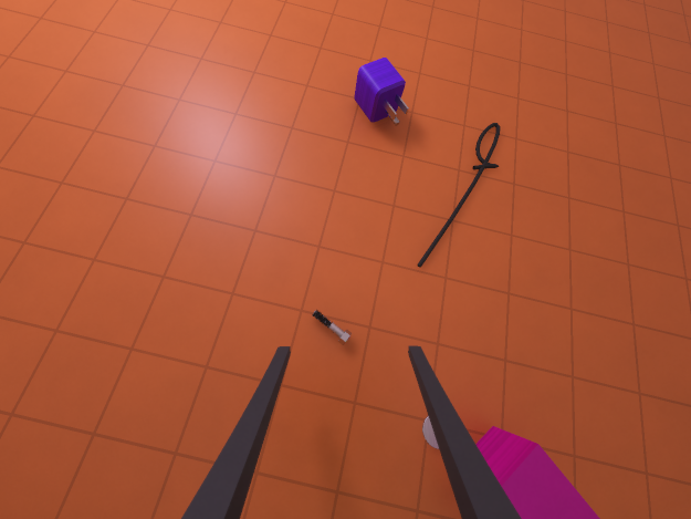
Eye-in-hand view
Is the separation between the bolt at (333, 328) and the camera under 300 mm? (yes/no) yes
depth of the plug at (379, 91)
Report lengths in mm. 245 mm
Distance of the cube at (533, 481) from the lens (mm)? 159 mm
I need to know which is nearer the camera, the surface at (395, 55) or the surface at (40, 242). the surface at (40, 242)
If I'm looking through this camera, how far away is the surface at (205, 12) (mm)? 303 mm
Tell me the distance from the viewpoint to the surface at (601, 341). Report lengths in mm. 234 mm
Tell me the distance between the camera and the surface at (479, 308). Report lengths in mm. 233 mm
